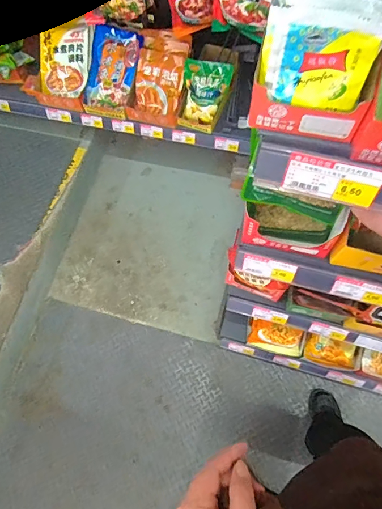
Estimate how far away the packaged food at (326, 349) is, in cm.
105.0
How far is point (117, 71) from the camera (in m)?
1.192
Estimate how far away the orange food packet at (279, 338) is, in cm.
105.8
